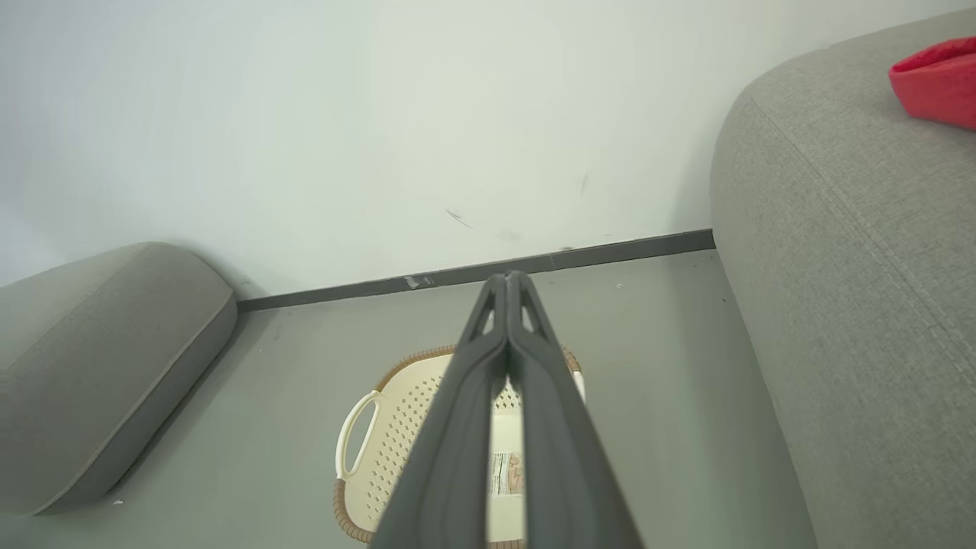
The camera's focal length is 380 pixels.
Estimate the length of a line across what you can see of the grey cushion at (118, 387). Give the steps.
True span ≈ 50.3 cm
Opposite edges: (118, 248), (118, 480)
Span in the image = 480 - 248 = 232 px
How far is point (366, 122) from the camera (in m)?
0.620
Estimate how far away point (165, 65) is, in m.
0.615
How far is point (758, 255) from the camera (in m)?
0.332
